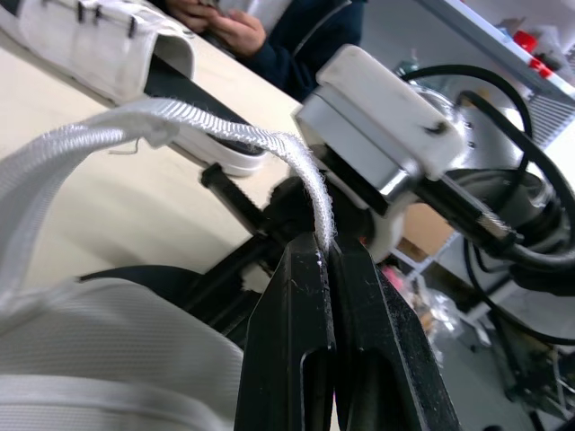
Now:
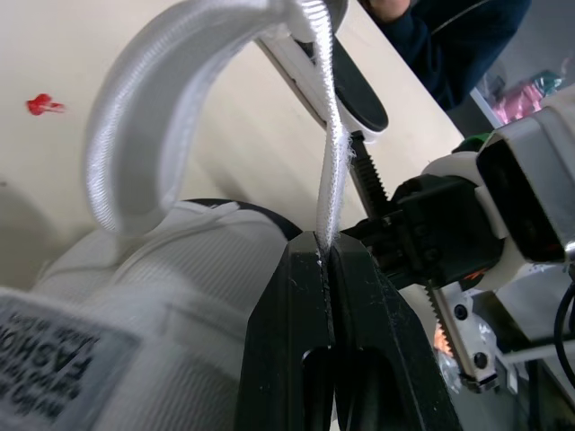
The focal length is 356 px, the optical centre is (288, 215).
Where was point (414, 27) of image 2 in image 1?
[276, 53]
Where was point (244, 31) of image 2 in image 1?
moved
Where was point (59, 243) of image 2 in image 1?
out of view
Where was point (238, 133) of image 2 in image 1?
[113, 198]
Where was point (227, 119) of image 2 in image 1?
[97, 188]
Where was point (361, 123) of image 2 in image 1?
[241, 153]
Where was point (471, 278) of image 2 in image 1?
hidden
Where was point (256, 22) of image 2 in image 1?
moved
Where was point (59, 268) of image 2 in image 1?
out of view
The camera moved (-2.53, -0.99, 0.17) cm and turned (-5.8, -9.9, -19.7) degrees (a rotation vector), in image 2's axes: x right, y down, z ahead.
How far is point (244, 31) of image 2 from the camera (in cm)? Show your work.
Same point in image 1: it moved, so can't triangulate
Estimated depth ≈ 7.3 cm
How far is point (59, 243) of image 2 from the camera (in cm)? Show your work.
Same point in image 1: out of view, so can't triangulate
Estimated depth ≈ 13.6 cm
